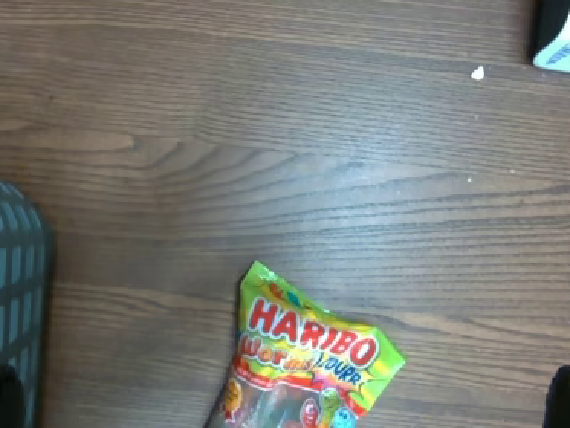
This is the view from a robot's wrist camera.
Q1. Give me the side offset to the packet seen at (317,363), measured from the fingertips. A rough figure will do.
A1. 3 centimeters right

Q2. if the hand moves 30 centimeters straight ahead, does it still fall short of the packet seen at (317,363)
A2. no

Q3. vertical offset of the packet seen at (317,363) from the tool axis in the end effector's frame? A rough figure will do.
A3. 19 centimeters down

